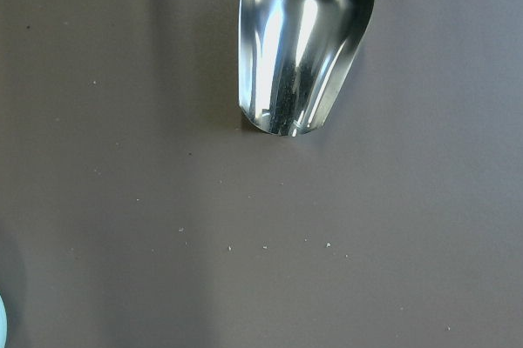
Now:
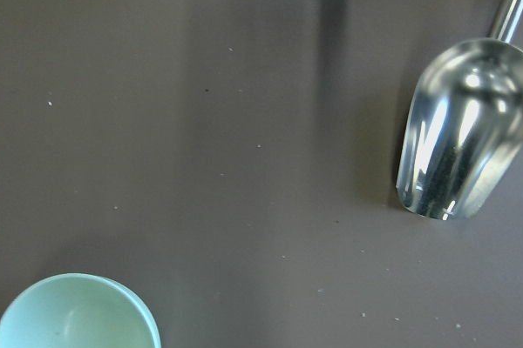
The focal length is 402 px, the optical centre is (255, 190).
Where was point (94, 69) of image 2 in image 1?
out of view
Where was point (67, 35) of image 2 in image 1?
out of view
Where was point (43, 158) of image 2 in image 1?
out of view
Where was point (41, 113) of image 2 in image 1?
out of view
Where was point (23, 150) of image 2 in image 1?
out of view
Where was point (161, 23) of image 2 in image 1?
out of view
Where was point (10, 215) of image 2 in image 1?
out of view
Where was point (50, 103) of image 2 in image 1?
out of view
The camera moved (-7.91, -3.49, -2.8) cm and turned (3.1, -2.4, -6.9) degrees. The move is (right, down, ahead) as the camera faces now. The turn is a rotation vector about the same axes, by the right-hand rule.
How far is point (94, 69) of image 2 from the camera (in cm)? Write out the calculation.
Match in image 1: out of view, so can't triangulate
Depth by eye ~ 37.0 cm
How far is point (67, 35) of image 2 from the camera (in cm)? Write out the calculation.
Match in image 1: out of view, so can't triangulate
Depth by eye ~ 37.2 cm
